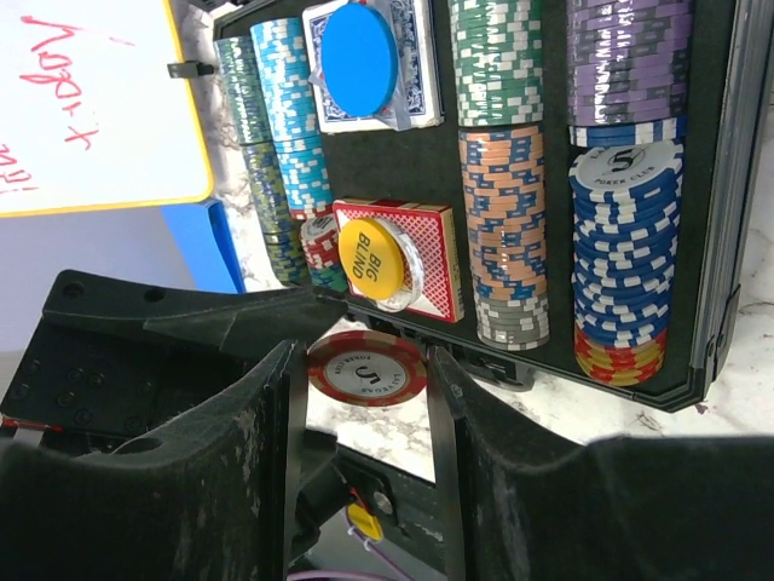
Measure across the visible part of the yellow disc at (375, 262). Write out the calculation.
Real size ≈ 5.0 cm
Edge pixels: (342, 229), (400, 287)
Apparent size = √((400 − 342)² + (287 − 229)²) = 82 px
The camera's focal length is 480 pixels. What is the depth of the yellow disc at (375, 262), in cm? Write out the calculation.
Distance from the camera = focal length × real size / apparent size = 480 × 5.0 / 82 = 29.3 cm
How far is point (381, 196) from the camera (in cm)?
28.2
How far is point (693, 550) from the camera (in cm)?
2.9
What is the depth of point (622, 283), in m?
0.185
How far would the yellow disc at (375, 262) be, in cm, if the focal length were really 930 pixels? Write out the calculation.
Distance from the camera = focal length × real size / apparent size = 930 × 5.0 / 82 = 56.7 cm
